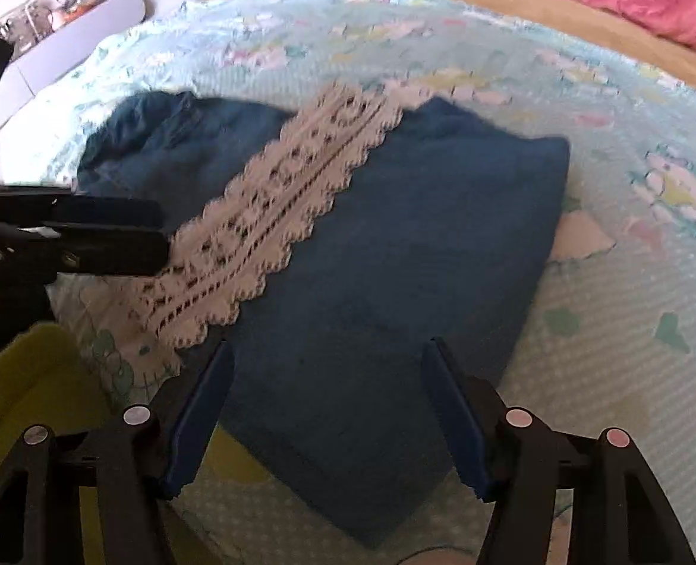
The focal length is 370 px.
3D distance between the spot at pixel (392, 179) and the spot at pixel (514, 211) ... 2.7 inches
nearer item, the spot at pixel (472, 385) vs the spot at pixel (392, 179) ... the spot at pixel (472, 385)
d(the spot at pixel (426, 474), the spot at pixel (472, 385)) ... 2.1 inches
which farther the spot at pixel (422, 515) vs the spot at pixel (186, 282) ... the spot at pixel (186, 282)
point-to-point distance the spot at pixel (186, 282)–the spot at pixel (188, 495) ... 4.2 inches
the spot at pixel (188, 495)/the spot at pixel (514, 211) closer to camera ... the spot at pixel (188, 495)
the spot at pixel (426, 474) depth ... 4.7 inches
